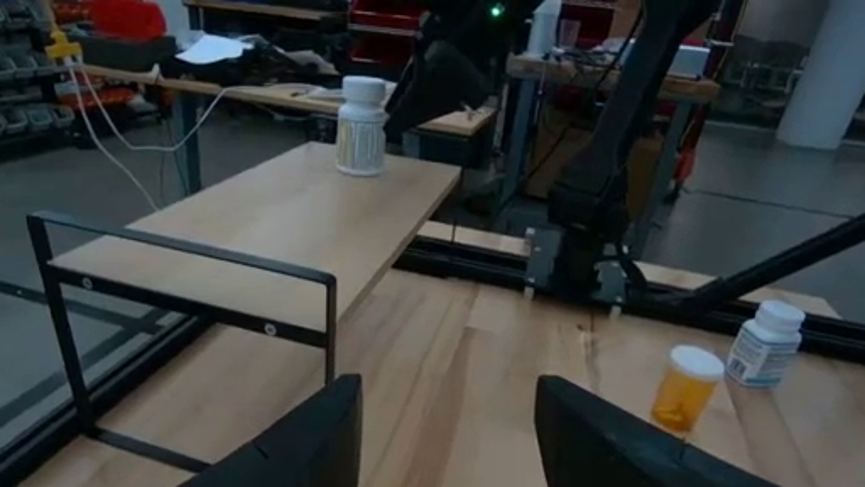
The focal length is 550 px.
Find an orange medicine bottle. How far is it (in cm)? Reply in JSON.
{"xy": [696, 366], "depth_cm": 46.8}
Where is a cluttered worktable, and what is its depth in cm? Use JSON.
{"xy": [448, 344], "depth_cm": 58.5}
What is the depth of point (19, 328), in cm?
206.2
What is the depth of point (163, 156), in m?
3.73
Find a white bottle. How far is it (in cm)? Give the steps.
Location: (767, 340)
Opposite edges: (748, 384), (786, 303)
Size in pixels = √((786 − 748)² + (384 − 303)²) = 89 px
Physical size ≈ 9.0 cm
Depth = focal length × physical size ÷ size in pixels = 550 × 9.0 ÷ 89 = 55.6 cm
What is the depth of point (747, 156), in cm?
512.8
